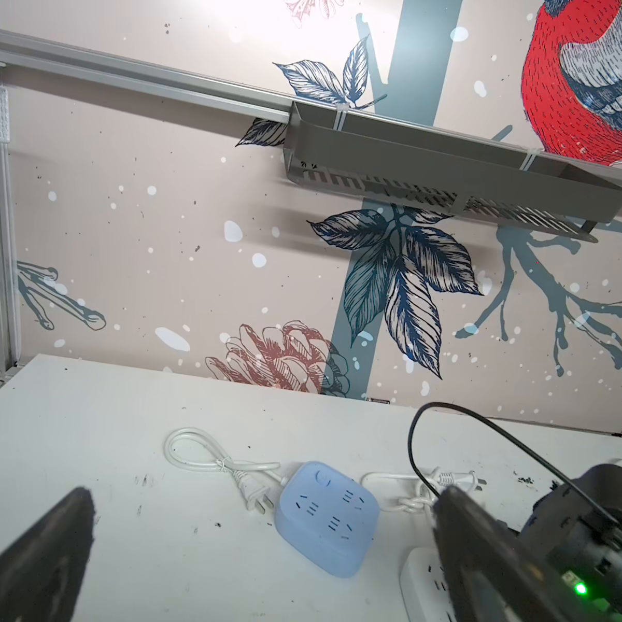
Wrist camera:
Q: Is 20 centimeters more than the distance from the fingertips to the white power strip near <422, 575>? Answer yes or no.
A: No
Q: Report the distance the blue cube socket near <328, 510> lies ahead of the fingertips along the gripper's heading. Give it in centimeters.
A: 17.9 centimeters
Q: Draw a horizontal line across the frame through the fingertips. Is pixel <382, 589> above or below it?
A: Below
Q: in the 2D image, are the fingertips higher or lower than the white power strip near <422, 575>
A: Higher
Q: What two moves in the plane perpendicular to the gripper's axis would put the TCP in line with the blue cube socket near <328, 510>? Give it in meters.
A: 0.074 meters to the right and 0.265 meters down
